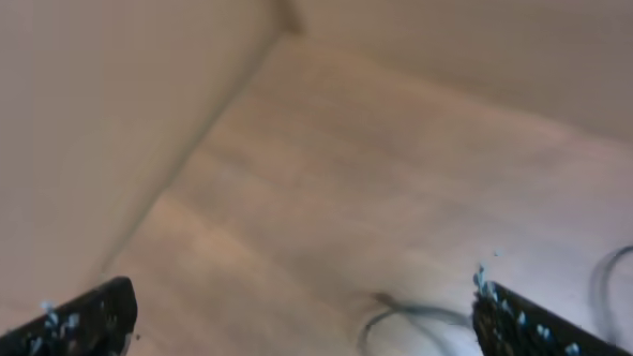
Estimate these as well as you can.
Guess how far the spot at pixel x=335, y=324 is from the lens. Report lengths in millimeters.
448 mm
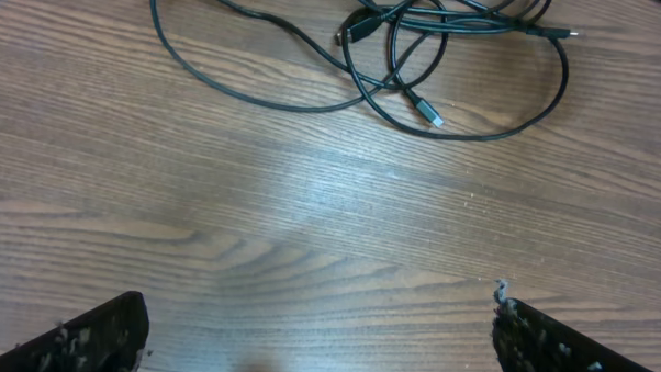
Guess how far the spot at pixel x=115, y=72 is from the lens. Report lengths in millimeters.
296 mm
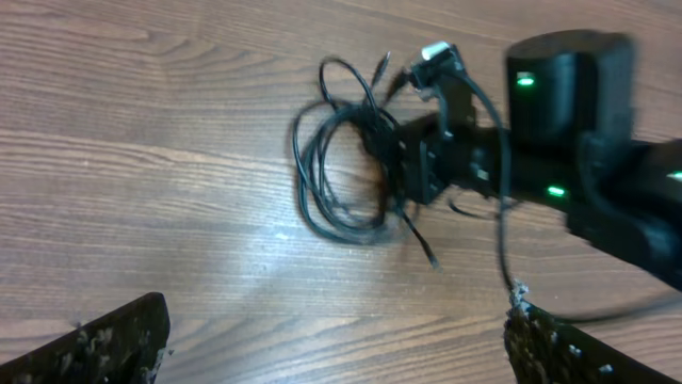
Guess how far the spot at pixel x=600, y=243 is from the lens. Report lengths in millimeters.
217 mm
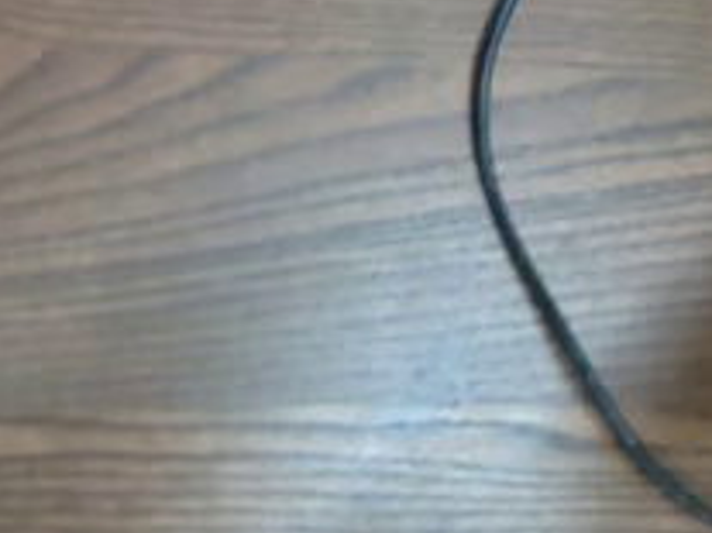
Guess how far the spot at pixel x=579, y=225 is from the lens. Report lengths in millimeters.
390 mm
